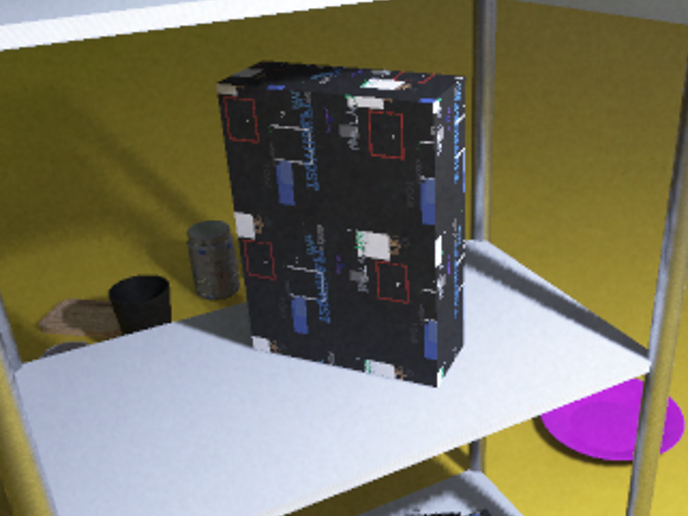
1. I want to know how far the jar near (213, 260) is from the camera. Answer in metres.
1.34
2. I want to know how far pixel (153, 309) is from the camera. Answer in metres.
1.17
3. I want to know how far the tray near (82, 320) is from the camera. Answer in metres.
1.35
